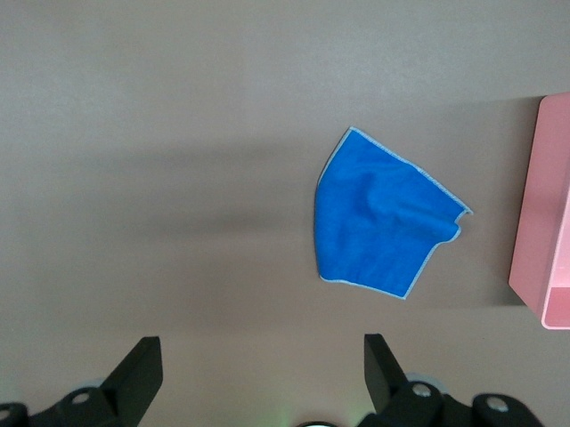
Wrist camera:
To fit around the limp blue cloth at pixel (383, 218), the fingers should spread 22.0 centimetres.
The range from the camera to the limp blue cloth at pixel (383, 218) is 52.7 centimetres.
